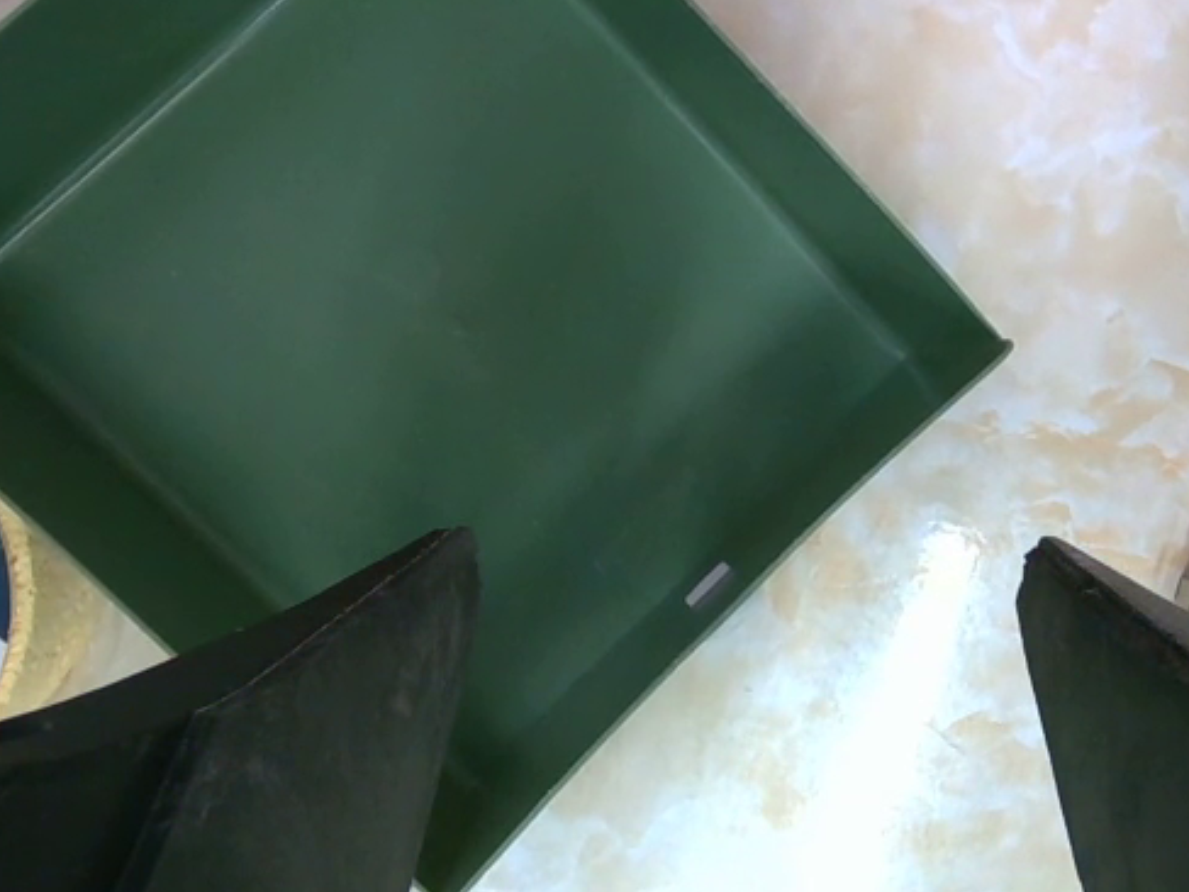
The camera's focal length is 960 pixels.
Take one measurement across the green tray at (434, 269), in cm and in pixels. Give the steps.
Real size ≈ 18.1 cm
Edge pixels: (100, 586), (688, 0)
Size in the image = √((688 - 100)² + (586 - 0)²) = 830 px
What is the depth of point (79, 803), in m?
0.063
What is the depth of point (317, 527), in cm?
26.0
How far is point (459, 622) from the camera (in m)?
0.143
